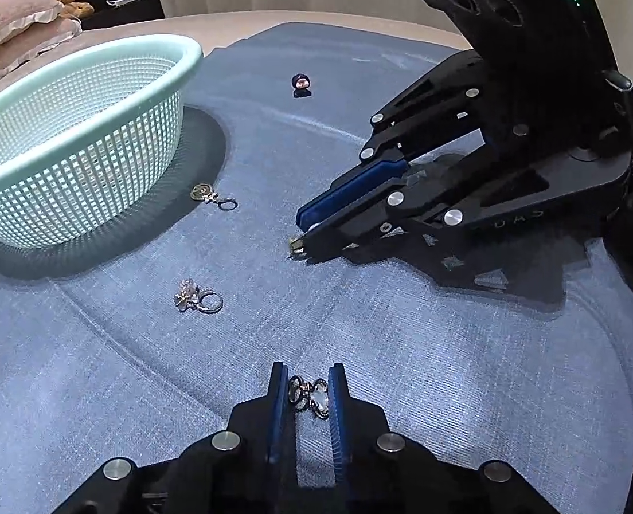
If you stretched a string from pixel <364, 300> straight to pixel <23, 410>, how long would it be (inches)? 6.5 in
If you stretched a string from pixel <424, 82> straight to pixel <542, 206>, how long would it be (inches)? 3.9 in
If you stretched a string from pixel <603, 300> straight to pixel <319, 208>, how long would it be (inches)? 6.5 in
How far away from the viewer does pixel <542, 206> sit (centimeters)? 9.7 cm
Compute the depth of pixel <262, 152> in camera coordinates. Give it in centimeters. 22.6 cm
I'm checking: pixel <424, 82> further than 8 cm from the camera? Yes
